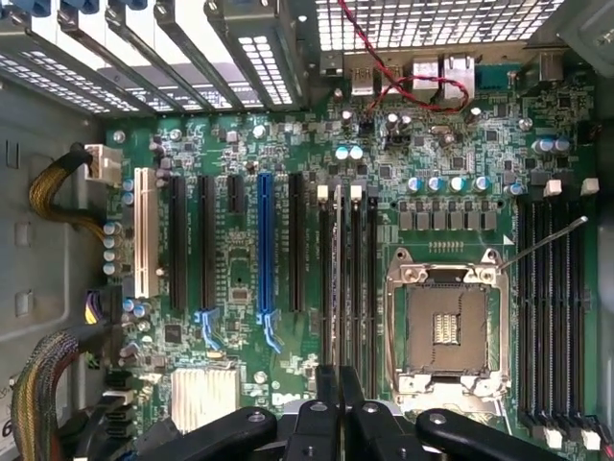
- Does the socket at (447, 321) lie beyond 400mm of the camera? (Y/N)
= N
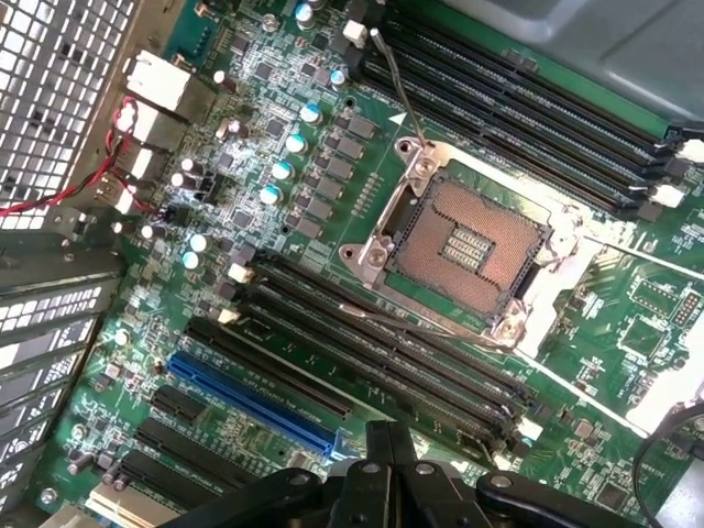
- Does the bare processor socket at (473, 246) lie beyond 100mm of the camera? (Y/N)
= Y
